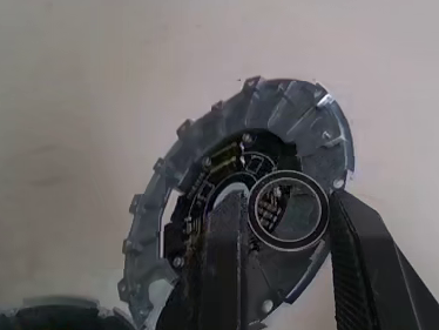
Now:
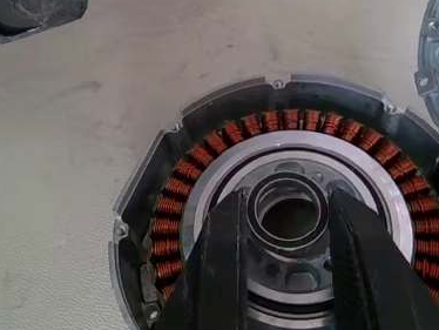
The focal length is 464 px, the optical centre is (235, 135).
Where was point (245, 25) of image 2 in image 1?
out of view
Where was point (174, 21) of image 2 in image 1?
out of view
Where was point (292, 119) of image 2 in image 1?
moved
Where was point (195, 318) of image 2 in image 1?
on the gripper
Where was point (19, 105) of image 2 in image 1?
out of view
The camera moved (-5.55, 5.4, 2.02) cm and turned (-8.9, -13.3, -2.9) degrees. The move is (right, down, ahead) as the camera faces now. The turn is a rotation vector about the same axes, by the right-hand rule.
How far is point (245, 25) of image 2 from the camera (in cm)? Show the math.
Same point in image 1: out of view, so can't triangulate
Estimated depth ≈ 18.6 cm
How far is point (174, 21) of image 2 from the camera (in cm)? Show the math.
Same point in image 1: out of view, so can't triangulate
Estimated depth ≈ 19.0 cm
